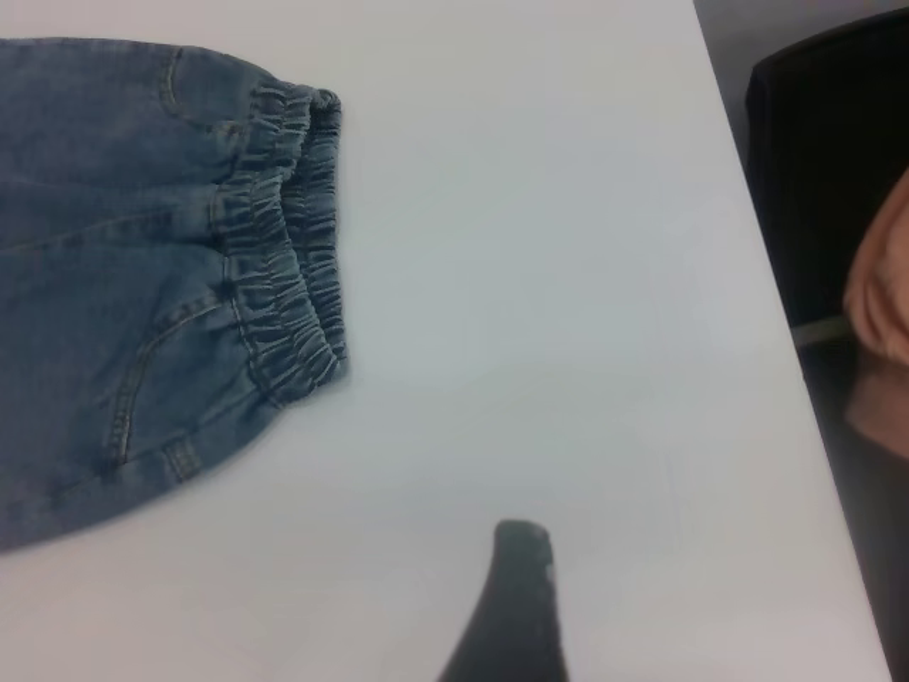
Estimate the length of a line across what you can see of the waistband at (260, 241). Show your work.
Physical size ≈ 6.7 cm
Endpoints: (219, 243), (334, 240)
Size in the image = √((334 − 219)² + (243 − 240)²) = 115 px
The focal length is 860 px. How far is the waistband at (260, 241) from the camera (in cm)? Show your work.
Depth = focal length × physical size ÷ size in the image = 860 × 6.7 ÷ 115 = 50.1 cm
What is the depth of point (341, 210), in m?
0.528
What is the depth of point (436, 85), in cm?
58.4
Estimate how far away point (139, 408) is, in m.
0.455
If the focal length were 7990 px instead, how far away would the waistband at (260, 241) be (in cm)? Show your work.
Depth = focal length × physical size ÷ size in the image = 7990 × 6.7 ÷ 115 = 465.5 cm
